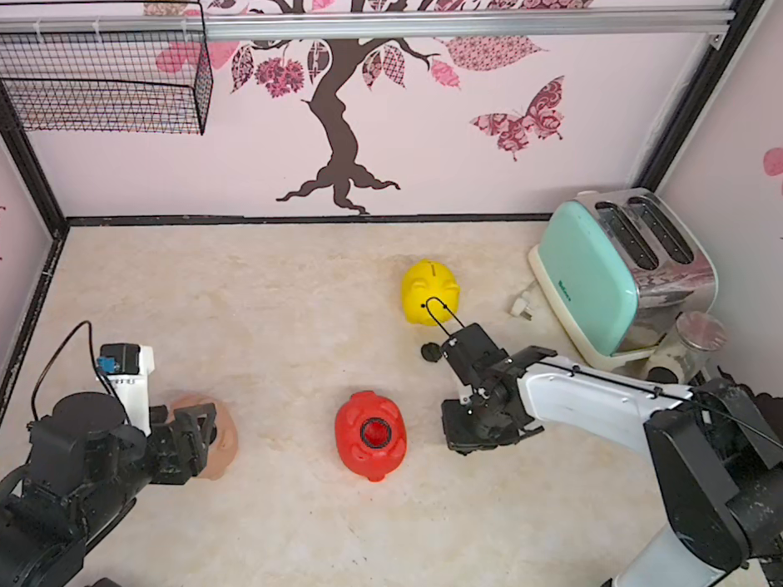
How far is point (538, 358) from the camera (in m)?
0.684
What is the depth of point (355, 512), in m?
0.867
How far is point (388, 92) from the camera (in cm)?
107.5
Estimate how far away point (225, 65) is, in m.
1.021
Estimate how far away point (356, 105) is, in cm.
109.4
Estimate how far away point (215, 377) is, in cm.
100.5
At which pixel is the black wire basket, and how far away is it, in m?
(54, 69), 0.965 m
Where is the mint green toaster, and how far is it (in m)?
(620, 273), 0.916 m
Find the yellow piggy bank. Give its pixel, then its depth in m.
(430, 291), 1.017 m
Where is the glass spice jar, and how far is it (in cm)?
(685, 348), 88.4 cm
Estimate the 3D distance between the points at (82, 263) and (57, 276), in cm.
5.1
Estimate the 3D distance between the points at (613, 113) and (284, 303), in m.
0.712
